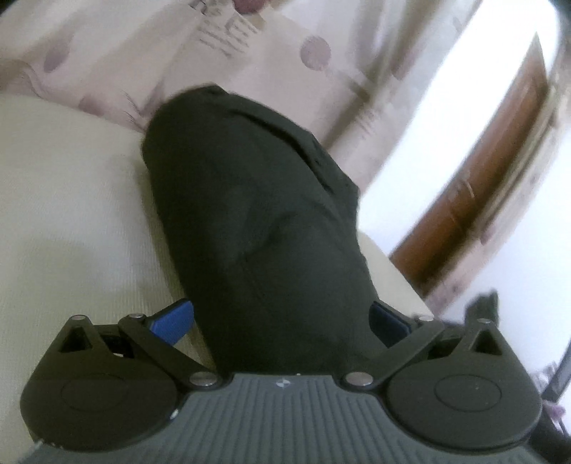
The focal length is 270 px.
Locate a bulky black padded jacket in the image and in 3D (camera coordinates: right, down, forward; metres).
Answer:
[257,221], at (-0.019, -0.013, 0.187)

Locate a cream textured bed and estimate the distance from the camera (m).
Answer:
(64, 200), 0.200 m

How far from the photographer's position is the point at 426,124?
0.752m

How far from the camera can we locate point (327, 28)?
434 millimetres

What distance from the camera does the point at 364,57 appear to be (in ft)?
1.679

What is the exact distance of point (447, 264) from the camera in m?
1.305

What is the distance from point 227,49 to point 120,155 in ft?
0.883

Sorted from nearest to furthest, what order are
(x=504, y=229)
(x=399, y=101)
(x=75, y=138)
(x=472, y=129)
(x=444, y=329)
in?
(x=444, y=329)
(x=75, y=138)
(x=399, y=101)
(x=472, y=129)
(x=504, y=229)

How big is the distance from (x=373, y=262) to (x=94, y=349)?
69.4 cm

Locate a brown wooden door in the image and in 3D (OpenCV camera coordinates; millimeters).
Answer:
[493, 168], at (1156, -395, 1089)

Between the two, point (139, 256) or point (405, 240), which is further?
point (405, 240)

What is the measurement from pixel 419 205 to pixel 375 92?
2.020ft

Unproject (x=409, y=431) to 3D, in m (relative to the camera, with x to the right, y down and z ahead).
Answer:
(0.026, 0.040, 0.039)

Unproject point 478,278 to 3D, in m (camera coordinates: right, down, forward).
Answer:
(1.303, 0.262, 1.418)

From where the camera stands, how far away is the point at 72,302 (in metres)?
0.144

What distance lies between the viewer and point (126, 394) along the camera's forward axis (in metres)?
0.046

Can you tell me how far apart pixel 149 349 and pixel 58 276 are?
15.6cm

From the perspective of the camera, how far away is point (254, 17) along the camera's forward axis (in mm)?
349

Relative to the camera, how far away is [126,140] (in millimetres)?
383

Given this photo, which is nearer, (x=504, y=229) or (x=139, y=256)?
(x=139, y=256)
